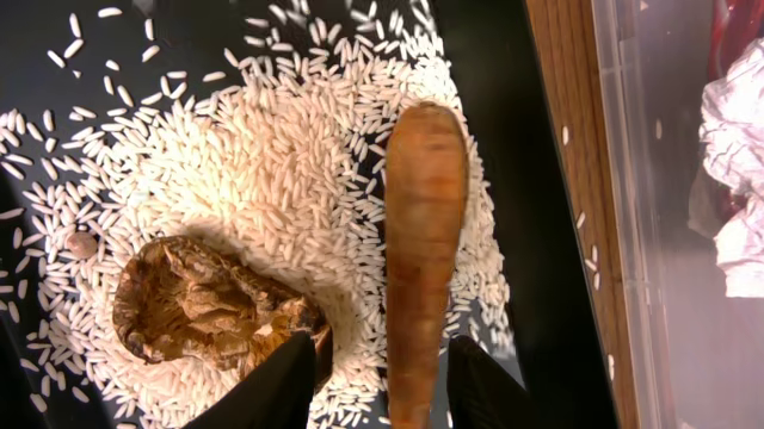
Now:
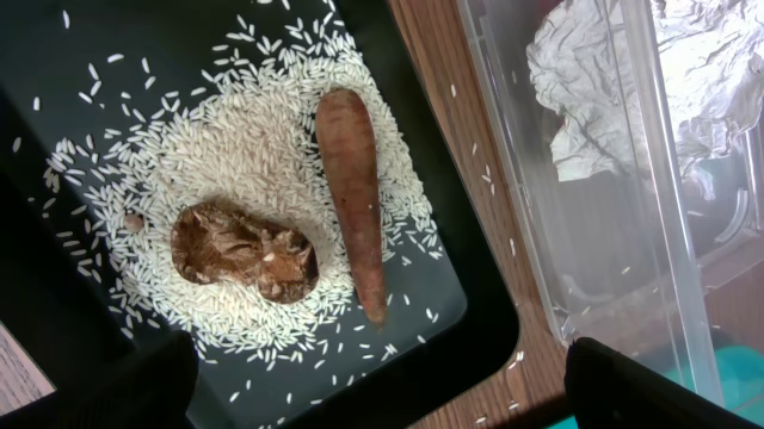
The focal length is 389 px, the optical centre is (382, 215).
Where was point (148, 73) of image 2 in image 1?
[150, 40]
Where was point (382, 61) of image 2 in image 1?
[479, 78]
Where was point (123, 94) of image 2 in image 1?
[109, 63]
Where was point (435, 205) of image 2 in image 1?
[514, 291]
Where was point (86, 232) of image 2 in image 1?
[13, 247]
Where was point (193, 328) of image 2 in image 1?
[137, 411]
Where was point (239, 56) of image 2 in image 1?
[279, 39]
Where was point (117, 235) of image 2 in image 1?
[57, 258]
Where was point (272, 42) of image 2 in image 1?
[329, 27]
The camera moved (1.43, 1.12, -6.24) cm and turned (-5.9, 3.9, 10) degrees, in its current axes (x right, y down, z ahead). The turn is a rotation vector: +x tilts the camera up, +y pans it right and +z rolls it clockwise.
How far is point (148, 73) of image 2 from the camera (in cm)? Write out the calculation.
In image 1: (150, 40)
Lens distortion: small
Without the rotation = (150, 40) rotated by (5.9, -3.9, -10) degrees = (66, 30)
Parallax in x = 66 - 148 = -82 px
Pixels from centre = 66 - 382 = -316 px
Depth = (focal length · move right - pixels from centre · move ahead) / parallax = (389 · 1.43 - (-316) · (-6.24)) / (-82) = (556.27 - 1971.84) / (-82) = -1415.57 / (-82) = 17.3 cm
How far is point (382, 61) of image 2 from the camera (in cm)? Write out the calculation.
In image 1: (479, 78)
Lens distortion: small
Without the rotation = (479, 78) rotated by (5.9, -3.9, -10) degrees = (426, 20)
Parallax in x = 426 - 382 = 44 px
Pixels from centre = 426 - 382 = 44 px
Depth = (focal length · move right - pixels from centre · move ahead) / parallax = (389 · 1.43 - 44 · (-6.24)) / 44 = (556.27 - (-274.56)) / 44 = 830.83 / 44 = 18.9 cm
